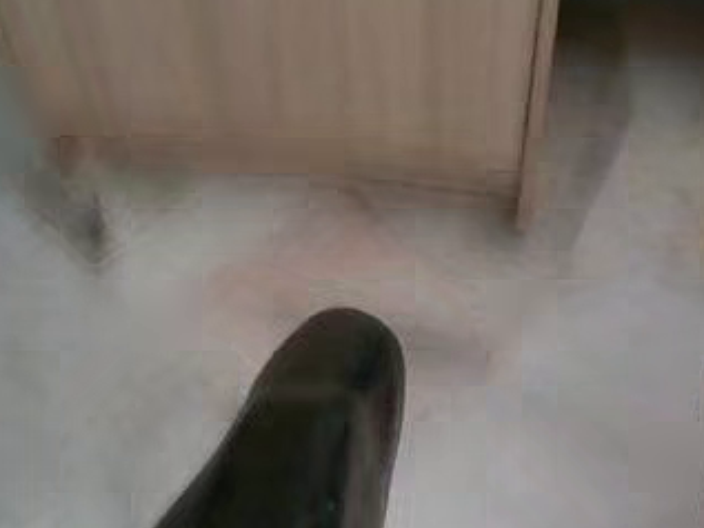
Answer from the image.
depth of the spot at pixel x=218, y=14
I need it in inches. Answer in JSON. -> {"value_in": 36.5}
Depth reading at the spot at pixel x=198, y=342? I need it in inches. Answer in JSON. -> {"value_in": 37.5}
How far back from the lens is the spot at pixel x=489, y=151? I need it in inches. Answer in JSON. -> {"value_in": 38.1}
How far does the spot at pixel x=174, y=364 sit from the spot at pixel x=605, y=242? I need it in inches. Answer in JSON. -> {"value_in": 19.4}
How far away from the viewer does the spot at pixel x=605, y=242 sit? I need it in inches. Answer in JSON. -> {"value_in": 40.6}
